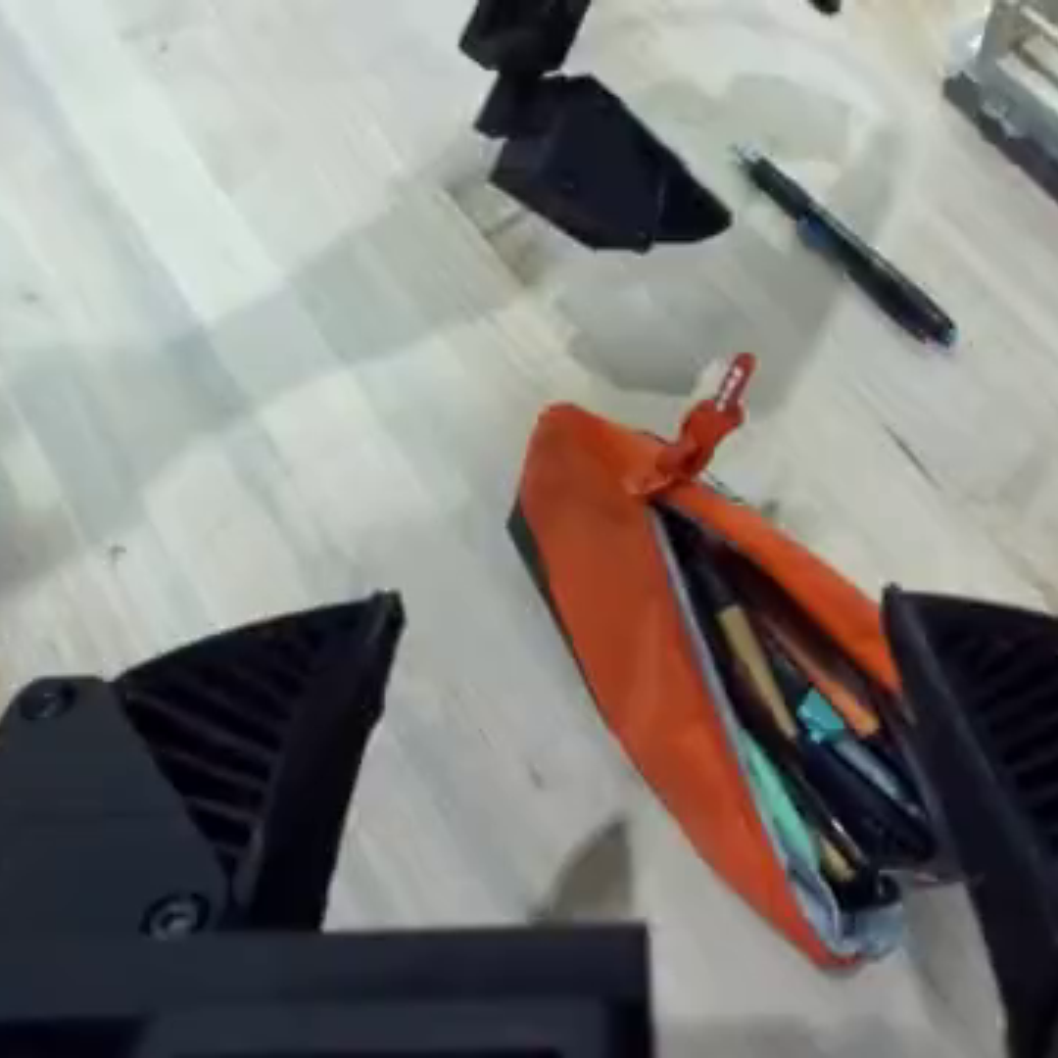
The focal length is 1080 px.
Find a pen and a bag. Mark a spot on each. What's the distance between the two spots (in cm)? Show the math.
Pen: pixel (833, 239), depth ≈ 50.4 cm
Bag: pixel (721, 633), depth ≈ 39.5 cm
Offset across the image ≈ 18.3 cm
Depth offset = 50.4 - 39.5 = 10.9 cm
Distance = sqrt(offset across the image^2 + depth offset^2) = sqrt(18.3^2 + 10.9^2) = 21.3 cm
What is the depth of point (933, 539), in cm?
45.7
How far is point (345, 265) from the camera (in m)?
0.528
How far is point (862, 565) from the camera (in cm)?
45.5
